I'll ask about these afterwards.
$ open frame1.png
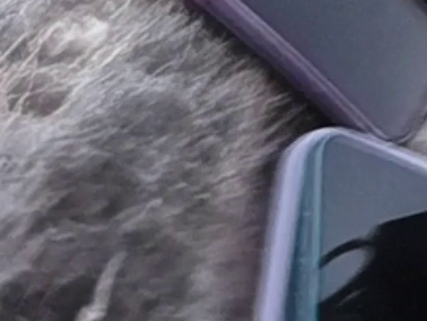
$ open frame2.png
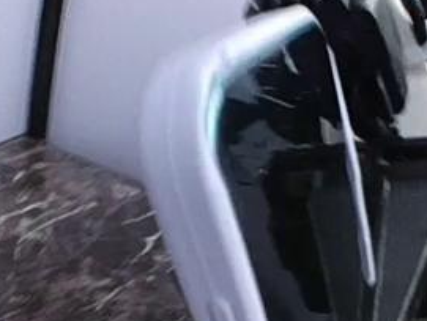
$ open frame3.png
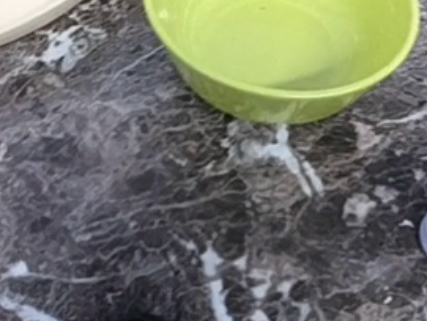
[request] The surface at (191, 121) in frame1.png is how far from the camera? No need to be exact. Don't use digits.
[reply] seventeen centimetres
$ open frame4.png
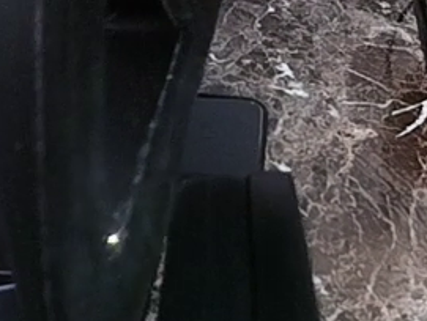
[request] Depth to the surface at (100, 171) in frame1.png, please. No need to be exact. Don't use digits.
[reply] sixteen centimetres
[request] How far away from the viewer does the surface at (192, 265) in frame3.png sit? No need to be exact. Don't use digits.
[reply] twenty-one centimetres
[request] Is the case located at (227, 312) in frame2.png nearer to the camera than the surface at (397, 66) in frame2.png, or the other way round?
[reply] the case located at (227, 312) in frame2.png
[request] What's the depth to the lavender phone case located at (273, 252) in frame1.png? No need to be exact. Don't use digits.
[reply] fifteen centimetres
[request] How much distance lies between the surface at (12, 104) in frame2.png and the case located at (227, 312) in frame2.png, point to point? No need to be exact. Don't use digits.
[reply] eighty-six centimetres
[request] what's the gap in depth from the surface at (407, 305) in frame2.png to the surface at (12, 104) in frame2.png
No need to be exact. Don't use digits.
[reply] seventy-one centimetres
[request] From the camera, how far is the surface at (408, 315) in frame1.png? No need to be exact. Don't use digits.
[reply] fifteen centimetres
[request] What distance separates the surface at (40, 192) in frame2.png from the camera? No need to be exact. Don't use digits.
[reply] seventy centimetres
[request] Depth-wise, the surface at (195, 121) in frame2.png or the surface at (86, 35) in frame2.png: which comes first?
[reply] the surface at (195, 121) in frame2.png
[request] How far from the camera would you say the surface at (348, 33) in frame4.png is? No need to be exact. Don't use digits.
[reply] forty-three centimetres
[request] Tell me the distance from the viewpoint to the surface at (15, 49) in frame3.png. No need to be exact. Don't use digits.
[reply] twenty-six centimetres
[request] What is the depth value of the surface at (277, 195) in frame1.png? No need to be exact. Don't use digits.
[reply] sixteen centimetres
